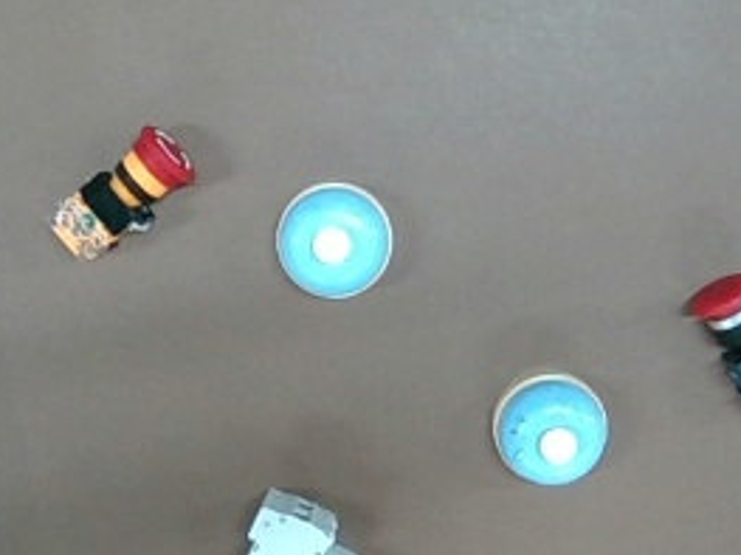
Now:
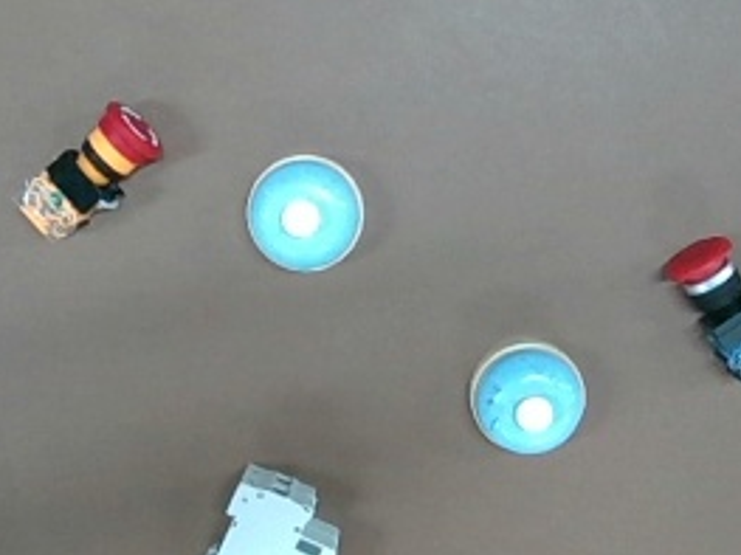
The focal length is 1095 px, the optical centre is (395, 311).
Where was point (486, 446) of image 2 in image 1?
[508, 476]
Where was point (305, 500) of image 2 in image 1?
[326, 525]
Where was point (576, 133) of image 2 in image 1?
[605, 168]
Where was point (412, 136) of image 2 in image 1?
[443, 166]
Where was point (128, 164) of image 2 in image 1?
[161, 187]
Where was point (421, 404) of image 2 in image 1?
[444, 432]
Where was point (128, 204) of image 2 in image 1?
[159, 226]
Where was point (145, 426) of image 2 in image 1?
[168, 448]
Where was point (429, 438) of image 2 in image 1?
[451, 466]
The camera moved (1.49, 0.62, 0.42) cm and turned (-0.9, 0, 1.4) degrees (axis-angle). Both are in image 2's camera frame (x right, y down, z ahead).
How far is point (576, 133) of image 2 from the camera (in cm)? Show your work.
Match in image 1: (605, 168)
Lens distortion: small
With the camera's turn undone = (605, 168) rotated by (0.9, 0, -1.4) degrees = (602, 145)
Parallax in x = 602 − 576 = 26 px
Pixels from centre = 602 − 395 = 207 px
Depth = (focal length × move right − pixels from centre × move ahead) ÷ parallax = (1095 × 1.49 − 207 × 0.42) ÷ 26 = (1631.55 − 86.94) ÷ 26 = 1544.61 ÷ 26 = 59.4 cm
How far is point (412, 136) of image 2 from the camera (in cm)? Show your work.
Match in image 1: (443, 166)
Lens distortion: small
With the camera's turn undone = (443, 166) rotated by (0.9, 0, -1.4) degrees = (439, 147)
Parallax in x = 439 − 412 = 27 px
Pixels from centre = 439 − 395 = 44 px
Depth = (focal length × move right − pixels from centre × move ahead) ÷ parallax = (1095 × 1.49 − 44 × 0.42) ÷ 27 = (1631.55 − 18.48) ÷ 27 = 1613.07 ÷ 27 = 59.7 cm
